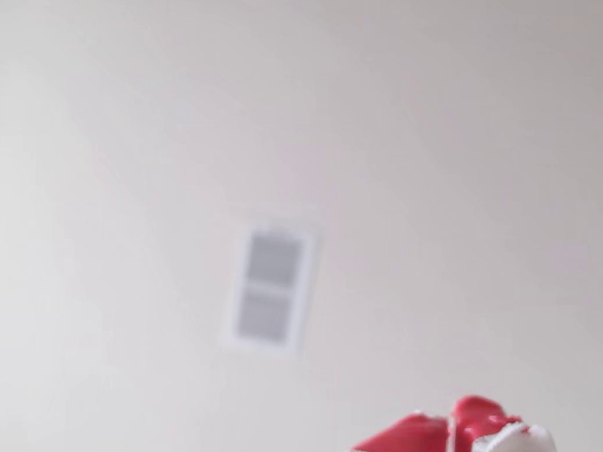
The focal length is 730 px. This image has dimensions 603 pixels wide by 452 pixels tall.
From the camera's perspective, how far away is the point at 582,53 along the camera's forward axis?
1.099m

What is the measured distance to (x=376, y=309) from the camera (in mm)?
1159

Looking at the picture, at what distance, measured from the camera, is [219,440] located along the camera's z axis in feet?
3.916

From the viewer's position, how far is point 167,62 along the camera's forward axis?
115.5 cm

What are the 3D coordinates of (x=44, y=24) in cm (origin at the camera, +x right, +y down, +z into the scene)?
(-47.7, -37.0, 116.6)

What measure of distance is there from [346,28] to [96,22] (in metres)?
0.437

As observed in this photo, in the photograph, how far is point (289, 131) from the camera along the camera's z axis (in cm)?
114.8

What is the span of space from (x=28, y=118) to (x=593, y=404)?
112.1 centimetres

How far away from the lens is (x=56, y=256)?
3.913 feet

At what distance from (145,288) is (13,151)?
358mm

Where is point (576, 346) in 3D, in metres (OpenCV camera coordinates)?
(0.459, 0.201, 1.137)

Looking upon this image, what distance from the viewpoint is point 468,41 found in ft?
3.662

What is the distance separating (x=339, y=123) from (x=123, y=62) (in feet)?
1.271

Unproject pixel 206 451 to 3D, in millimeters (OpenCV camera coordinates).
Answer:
(-173, 389, 1196)

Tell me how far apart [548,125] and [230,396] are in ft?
2.278

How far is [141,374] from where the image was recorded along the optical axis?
1.196 metres

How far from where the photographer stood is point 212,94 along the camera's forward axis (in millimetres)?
1153

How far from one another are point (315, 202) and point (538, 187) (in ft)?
1.181
